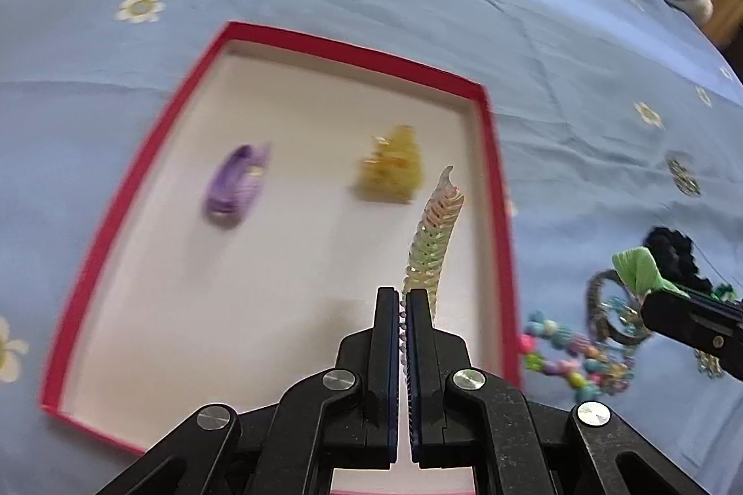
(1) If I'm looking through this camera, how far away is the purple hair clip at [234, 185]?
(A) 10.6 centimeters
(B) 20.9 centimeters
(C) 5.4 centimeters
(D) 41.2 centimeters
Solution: B
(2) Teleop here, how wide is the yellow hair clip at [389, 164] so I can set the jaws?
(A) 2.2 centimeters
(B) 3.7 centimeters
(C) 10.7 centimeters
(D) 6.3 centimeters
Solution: B
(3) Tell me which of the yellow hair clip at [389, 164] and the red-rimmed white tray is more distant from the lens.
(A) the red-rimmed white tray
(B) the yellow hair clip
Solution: A
